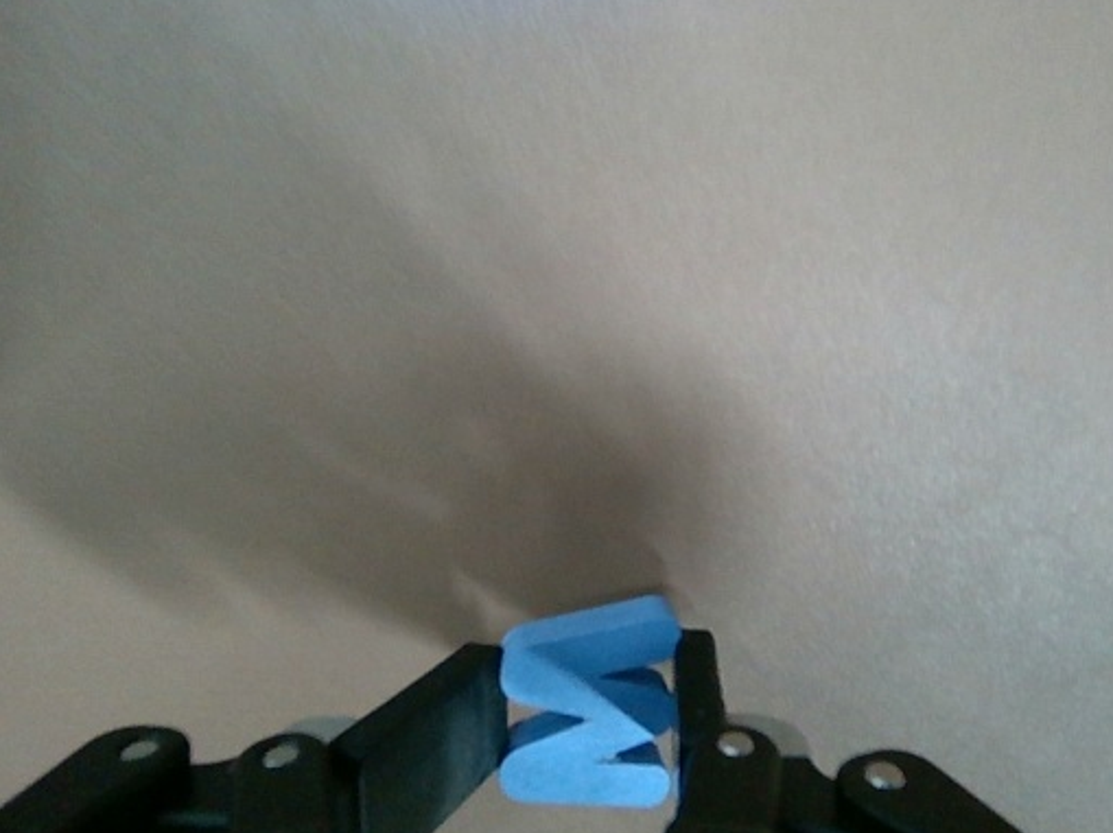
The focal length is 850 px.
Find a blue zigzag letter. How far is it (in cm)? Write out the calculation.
Location: (576, 667)
Endpoints: (590, 611), (590, 803)
Span in the image = 803 - 611 = 192 px
True span ≈ 3.4 cm
Distance = focal length * true span / span in the image = 850 * 3.4 / 192 = 15.1 cm
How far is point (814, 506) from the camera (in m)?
0.160
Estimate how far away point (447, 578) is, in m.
0.163
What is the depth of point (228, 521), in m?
0.161
